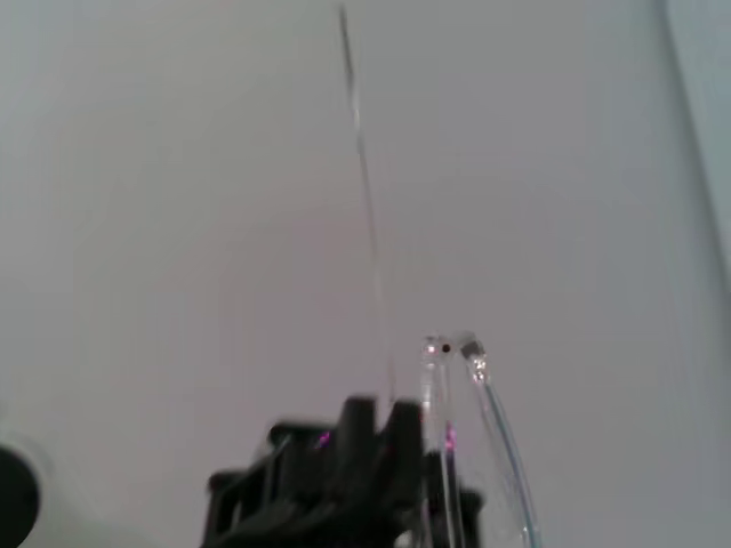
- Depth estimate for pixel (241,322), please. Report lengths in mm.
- about 683 mm
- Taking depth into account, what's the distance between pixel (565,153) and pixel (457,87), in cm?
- about 13.3 cm
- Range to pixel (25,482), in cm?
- about 62.9 cm
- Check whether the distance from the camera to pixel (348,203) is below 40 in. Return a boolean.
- true
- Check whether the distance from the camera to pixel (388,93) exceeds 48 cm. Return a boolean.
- true
